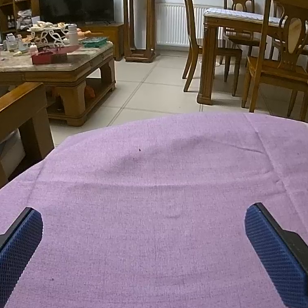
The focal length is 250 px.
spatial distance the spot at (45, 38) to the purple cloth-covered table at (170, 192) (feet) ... 7.1
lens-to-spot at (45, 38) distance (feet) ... 6.2
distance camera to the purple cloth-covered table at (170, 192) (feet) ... 0.8
